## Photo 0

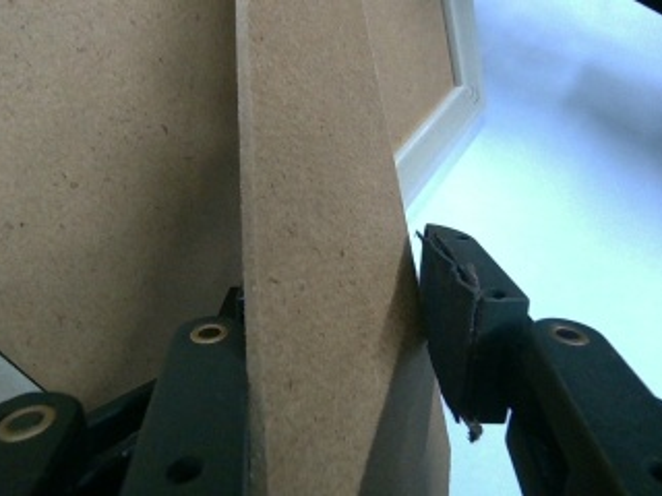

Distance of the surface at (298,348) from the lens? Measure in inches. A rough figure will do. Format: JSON {"result_in": 3}
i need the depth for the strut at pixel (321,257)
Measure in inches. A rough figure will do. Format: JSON {"result_in": 3}
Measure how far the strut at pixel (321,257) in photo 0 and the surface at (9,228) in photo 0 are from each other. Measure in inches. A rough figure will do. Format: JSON {"result_in": 3}
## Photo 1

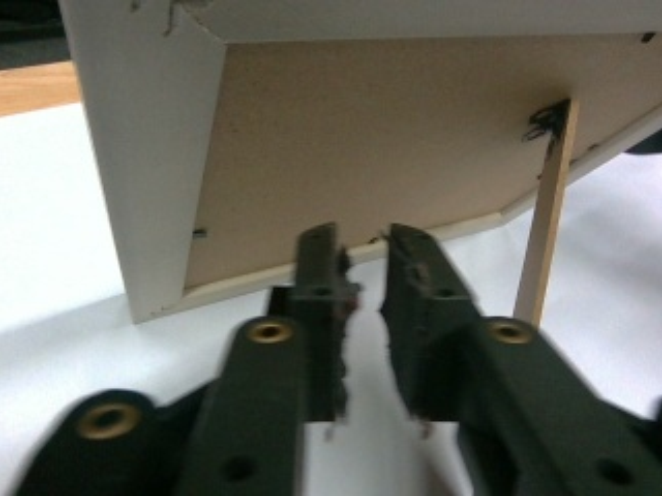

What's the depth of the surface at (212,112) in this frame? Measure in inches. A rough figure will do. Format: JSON {"result_in": 4}
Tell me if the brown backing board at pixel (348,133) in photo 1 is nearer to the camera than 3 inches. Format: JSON {"result": false}
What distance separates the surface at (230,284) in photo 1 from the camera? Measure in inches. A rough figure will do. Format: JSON {"result_in": 9}
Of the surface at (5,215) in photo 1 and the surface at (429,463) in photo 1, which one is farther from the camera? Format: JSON {"result": "surface at (5,215) in photo 1"}
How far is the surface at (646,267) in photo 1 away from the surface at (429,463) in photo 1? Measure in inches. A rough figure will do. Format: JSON {"result_in": 9}
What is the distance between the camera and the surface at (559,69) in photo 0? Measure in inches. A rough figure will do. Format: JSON {"result_in": 12}
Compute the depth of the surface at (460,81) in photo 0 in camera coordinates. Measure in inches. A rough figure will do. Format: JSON {"result_in": 10}
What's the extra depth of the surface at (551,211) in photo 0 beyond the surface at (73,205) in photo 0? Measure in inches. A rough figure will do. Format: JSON {"result_in": 5}
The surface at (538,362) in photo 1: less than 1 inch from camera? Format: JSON {"result": false}
